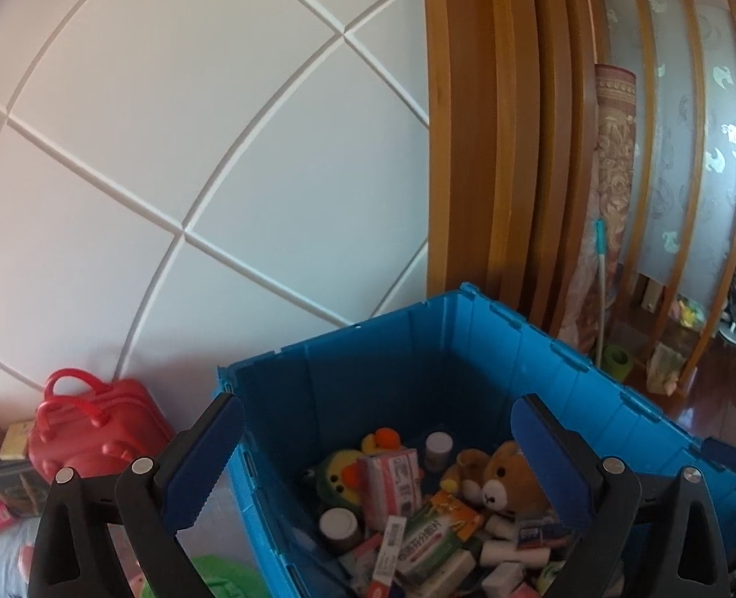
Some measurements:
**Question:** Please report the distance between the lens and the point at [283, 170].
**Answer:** approx. 492 mm

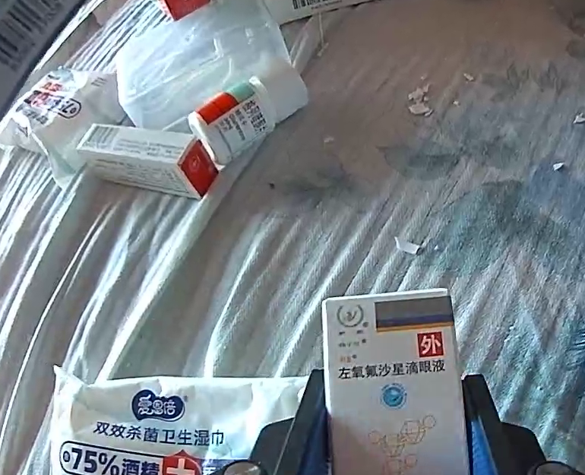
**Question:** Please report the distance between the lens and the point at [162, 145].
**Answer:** approx. 202 mm

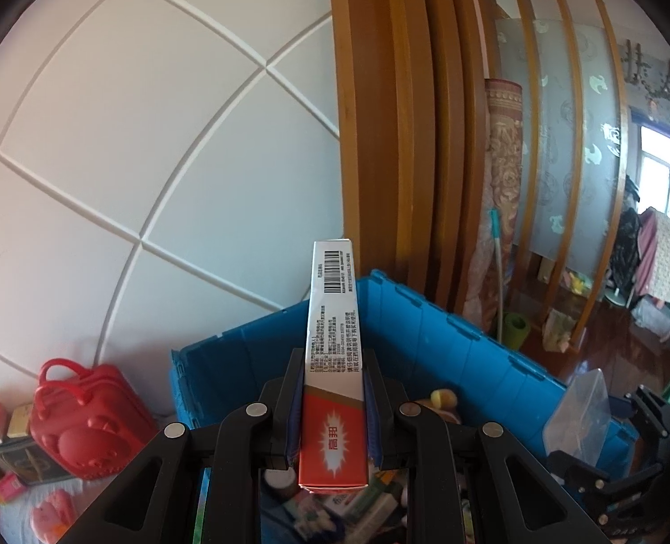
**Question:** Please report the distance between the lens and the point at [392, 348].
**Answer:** approx. 525 mm

